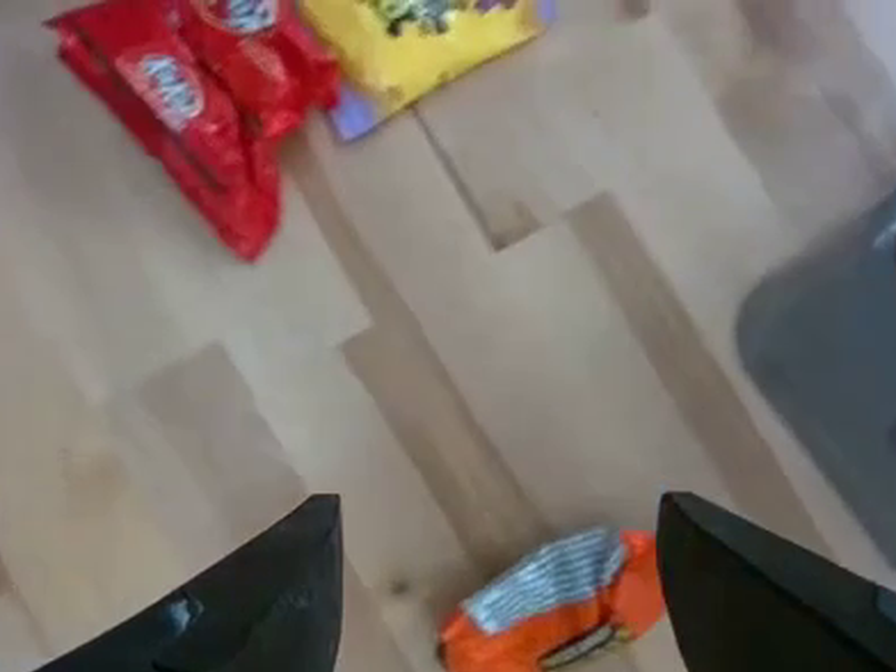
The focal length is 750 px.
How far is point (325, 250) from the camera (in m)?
0.231
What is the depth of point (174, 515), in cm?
22.3
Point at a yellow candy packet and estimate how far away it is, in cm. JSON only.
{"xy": [405, 44], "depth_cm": 22.5}
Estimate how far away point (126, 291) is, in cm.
22.7
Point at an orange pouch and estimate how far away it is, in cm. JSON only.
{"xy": [574, 604], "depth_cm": 21.4}
